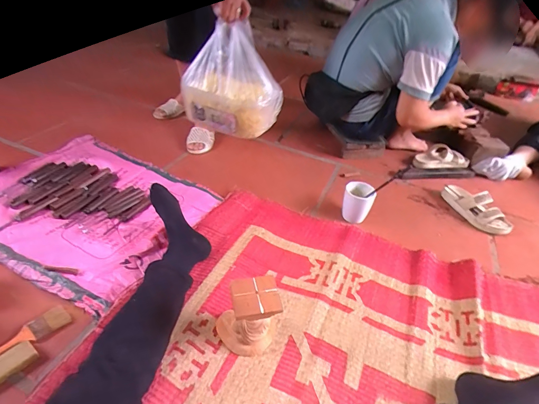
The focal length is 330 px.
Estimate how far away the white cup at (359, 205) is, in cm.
99.7
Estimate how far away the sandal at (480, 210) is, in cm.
105.7
